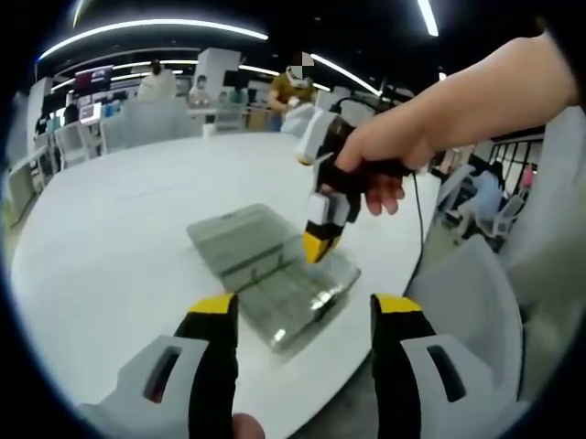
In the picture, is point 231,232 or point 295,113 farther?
point 231,232

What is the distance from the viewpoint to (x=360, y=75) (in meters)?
3.98

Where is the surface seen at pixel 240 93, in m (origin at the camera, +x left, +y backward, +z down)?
(1.345, -3.536, -2.599)

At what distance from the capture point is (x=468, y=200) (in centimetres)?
213.7

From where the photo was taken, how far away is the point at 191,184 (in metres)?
0.48

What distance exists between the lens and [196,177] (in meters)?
0.52

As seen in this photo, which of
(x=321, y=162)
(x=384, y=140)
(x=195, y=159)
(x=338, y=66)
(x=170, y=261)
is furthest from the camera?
(x=338, y=66)

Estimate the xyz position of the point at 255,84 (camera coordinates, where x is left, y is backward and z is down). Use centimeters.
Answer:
(111.9, -391.0, -311.8)

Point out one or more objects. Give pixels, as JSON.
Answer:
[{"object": "cable", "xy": [420, 219]}, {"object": "clear plastic compartment box", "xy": [261, 274]}, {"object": "white round table", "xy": [119, 238]}]

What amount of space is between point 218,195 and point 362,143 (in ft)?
1.29

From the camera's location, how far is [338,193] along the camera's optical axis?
0.20 meters

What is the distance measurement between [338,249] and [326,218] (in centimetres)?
18.5

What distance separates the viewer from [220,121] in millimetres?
2578

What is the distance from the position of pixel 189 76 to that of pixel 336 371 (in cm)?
549.9

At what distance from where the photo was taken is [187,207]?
0.39m

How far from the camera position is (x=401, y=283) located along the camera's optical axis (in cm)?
31.6

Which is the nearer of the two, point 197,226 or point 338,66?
point 197,226

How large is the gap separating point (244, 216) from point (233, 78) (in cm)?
436.8
